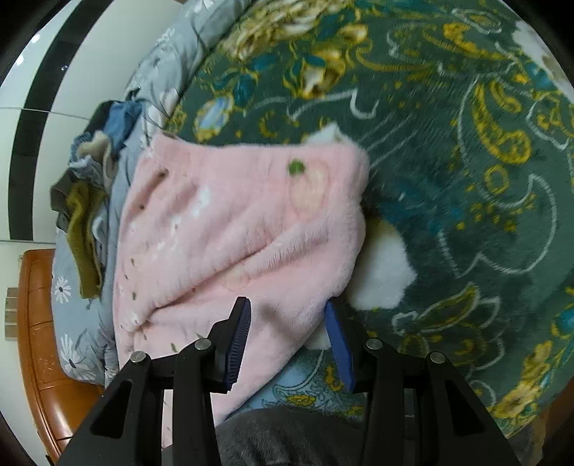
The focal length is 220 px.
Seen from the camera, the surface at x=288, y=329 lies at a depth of 13.9cm.
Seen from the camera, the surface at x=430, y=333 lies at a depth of 10.1cm.
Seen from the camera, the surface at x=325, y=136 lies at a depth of 14.1cm.
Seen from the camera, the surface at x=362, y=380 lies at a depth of 6.3cm.
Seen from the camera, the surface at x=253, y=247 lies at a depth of 15.2cm.
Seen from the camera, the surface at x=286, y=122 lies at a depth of 16.0cm.
